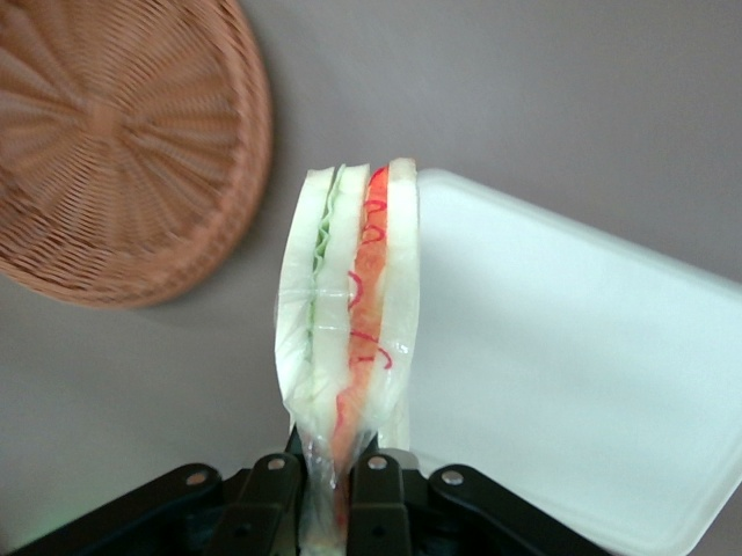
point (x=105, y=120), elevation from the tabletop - 1.6 centimetres
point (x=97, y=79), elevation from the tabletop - 1.6 centimetres
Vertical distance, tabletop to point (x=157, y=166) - 1.7 centimetres
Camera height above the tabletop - 38.1 centimetres
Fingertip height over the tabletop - 23.7 centimetres
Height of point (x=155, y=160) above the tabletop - 1.6 centimetres
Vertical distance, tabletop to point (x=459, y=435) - 0.0 centimetres
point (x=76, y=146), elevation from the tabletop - 1.5 centimetres
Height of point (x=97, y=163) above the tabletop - 1.6 centimetres
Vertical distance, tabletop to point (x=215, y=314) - 0.0 centimetres
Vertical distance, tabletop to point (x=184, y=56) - 1.7 centimetres
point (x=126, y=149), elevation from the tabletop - 1.6 centimetres
